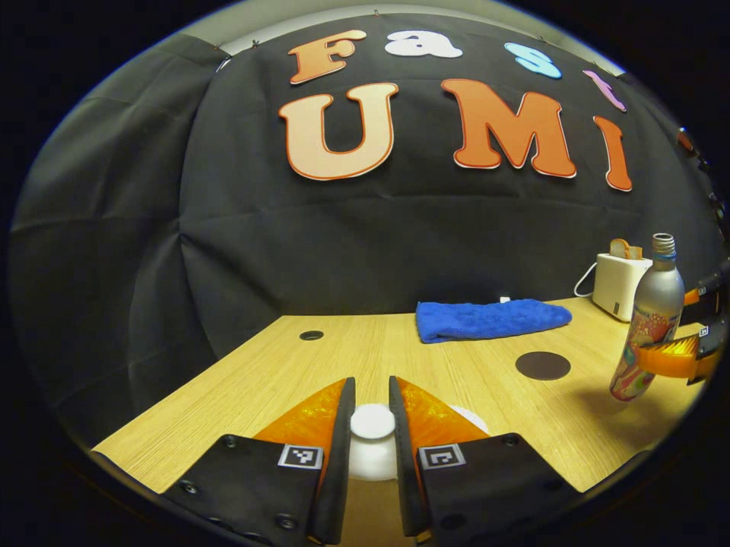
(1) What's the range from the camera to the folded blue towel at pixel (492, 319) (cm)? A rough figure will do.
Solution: 44 centimeters or so.
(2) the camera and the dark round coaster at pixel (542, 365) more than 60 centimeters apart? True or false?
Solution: false
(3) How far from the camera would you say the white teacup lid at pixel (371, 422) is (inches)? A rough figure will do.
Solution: 4 inches, roughly.
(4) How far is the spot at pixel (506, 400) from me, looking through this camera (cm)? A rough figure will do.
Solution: I'd estimate 22 centimeters.
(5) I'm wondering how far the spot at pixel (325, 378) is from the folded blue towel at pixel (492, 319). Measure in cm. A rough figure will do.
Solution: Close to 34 centimeters.
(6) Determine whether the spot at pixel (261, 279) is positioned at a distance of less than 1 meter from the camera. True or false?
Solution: true
